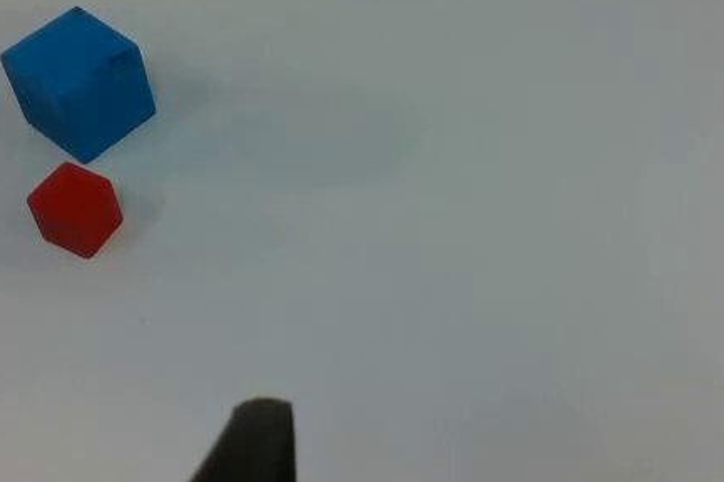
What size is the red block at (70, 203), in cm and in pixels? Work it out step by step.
Physical span: about 3.9 cm
Edge pixels: (46, 179), (105, 239)
Span in pixels = sqrt((105 - 46)^2 + (239 - 179)^2) = 84 px
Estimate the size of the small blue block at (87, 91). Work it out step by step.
Physical span: about 6.6 cm
Edge pixels: (45, 26), (118, 139)
Span in pixels = sqrt((118 - 45)^2 + (139 - 26)^2) = 135 px
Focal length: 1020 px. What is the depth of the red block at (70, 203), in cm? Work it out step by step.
Distance from the camera = focal length * physical span / span in pixels = 1020 * 3.9 / 84 = 47.4 cm
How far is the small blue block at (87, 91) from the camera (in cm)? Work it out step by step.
Distance from the camera = focal length * physical span / span in pixels = 1020 * 6.6 / 135 = 49.9 cm
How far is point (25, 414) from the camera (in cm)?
43.3
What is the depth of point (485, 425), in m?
0.420
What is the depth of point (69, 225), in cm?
46.7
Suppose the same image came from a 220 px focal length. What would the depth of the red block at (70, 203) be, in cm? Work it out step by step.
Distance from the camera = focal length * physical span / span in pixels = 220 * 3.9 / 84 = 10.2 cm
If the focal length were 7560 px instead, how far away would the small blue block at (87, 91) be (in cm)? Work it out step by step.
Distance from the camera = focal length * physical span / span in pixels = 7560 * 6.6 / 135 = 369.6 cm
